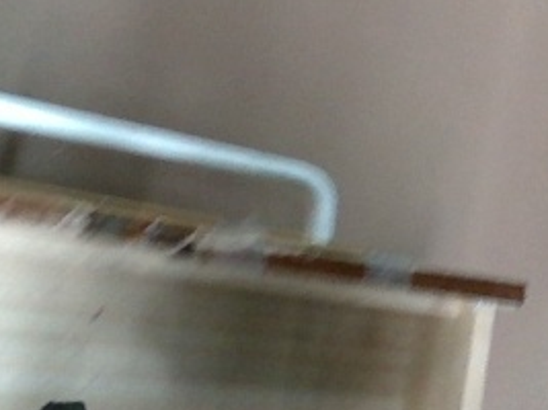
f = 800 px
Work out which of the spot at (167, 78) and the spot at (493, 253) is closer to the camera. I'd say the spot at (167, 78).
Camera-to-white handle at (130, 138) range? About 46.6 centimeters from the camera.
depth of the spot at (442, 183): I'd estimate 53.8 centimeters.
